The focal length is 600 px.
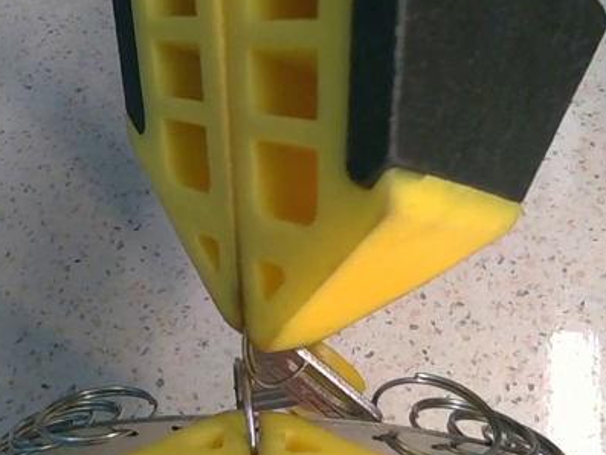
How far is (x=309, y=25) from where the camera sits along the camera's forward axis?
62mm

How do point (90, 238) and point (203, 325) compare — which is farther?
point (90, 238)

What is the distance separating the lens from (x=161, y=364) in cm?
24.4

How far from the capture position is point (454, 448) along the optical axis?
0.350 ft

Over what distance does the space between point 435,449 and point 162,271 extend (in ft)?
0.607

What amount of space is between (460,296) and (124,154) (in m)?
0.179

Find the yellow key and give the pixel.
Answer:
[335, 365]

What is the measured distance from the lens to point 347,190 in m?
0.065

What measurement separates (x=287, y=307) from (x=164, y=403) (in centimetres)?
17.7

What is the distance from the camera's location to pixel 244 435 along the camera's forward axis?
8.1 centimetres

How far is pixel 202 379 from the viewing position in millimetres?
241

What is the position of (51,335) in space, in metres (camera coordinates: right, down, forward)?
(-0.110, 0.047, 0.250)

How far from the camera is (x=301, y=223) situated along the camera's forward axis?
73mm

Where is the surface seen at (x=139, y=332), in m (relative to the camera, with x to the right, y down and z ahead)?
(-0.071, 0.045, 0.251)

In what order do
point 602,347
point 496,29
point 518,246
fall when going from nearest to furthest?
point 496,29, point 602,347, point 518,246

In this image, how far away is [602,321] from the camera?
255 millimetres

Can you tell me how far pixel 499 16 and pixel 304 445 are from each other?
2.30 inches

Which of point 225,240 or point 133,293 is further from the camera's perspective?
point 133,293
